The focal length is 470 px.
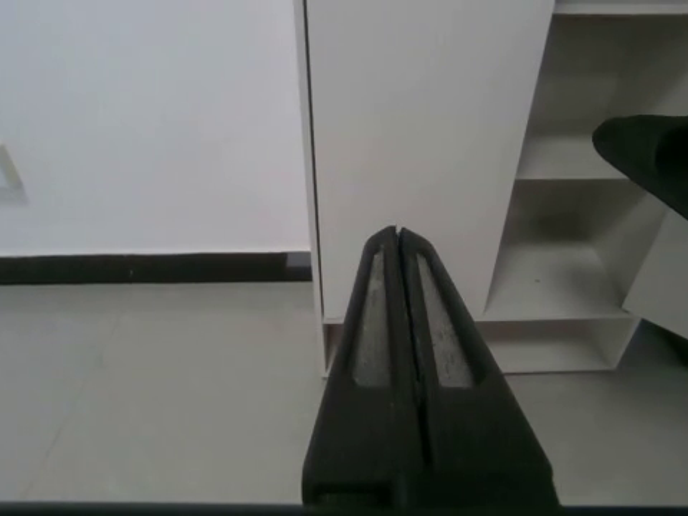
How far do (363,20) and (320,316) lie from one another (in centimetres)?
43.6

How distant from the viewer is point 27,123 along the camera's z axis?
865 millimetres

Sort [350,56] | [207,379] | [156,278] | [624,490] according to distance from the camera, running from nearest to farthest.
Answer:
[350,56], [624,490], [207,379], [156,278]

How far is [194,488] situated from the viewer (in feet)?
2.343

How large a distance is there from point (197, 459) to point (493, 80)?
708 mm

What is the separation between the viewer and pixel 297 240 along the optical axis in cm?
101.6

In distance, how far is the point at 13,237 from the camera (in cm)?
99.6

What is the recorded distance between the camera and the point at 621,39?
0.775 m

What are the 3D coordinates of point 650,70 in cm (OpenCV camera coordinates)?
(49.0, -30.0, 72.7)

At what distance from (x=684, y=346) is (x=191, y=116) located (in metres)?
1.068

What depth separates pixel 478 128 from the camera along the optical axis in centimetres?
58.0

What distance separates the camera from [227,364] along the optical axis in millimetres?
888

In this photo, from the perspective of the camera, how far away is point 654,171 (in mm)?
402

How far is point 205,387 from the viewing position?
85.2 cm

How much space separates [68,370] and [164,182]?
40.0 centimetres

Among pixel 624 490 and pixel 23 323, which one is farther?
pixel 23 323

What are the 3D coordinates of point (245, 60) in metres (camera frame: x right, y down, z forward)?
(-0.171, -0.341, 0.811)

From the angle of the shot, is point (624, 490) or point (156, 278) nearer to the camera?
point (624, 490)

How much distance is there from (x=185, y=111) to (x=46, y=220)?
0.397 m

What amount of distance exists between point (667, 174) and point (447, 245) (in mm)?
316

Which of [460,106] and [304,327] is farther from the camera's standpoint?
[304,327]

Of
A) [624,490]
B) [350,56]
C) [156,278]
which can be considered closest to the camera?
[350,56]

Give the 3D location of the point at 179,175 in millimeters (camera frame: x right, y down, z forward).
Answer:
(-325, -162, 926)
